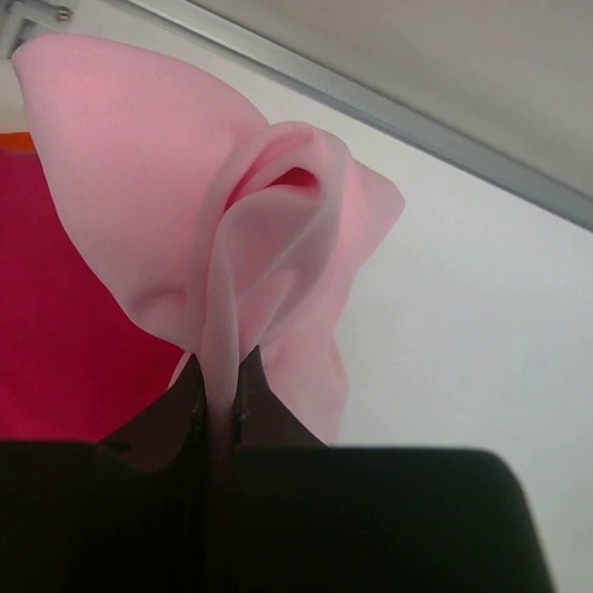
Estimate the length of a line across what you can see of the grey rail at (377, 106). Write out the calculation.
Real size: about 3.0 cm
Opposite edges: (368, 125), (383, 94)
Size in the image = sqrt((383 - 368)^2 + (125 - 94)^2) = 34 px
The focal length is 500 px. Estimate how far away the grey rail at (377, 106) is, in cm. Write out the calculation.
Distance from the camera = focal length * real size / size in the image = 500 * 3.0 / 34 = 44.1 cm
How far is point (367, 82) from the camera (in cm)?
41.3
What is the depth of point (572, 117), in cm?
37.8
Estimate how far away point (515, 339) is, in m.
0.45
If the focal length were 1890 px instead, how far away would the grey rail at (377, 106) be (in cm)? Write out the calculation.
Distance from the camera = focal length * real size / size in the image = 1890 * 3.0 / 34 = 166.8 cm
